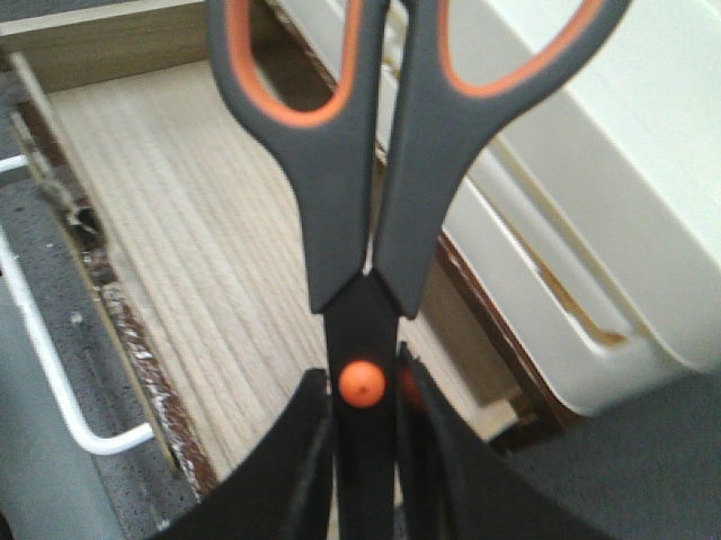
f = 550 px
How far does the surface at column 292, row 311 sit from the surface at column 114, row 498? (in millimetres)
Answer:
about 175 millimetres
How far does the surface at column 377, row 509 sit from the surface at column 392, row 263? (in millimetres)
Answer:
about 57 millimetres
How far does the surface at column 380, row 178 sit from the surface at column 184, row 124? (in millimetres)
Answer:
about 211 millimetres
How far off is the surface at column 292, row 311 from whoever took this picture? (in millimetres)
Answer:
about 334 millimetres
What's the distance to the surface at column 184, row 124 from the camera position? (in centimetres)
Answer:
about 37.4 centimetres
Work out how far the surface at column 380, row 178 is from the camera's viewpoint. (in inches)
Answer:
about 8.4 inches
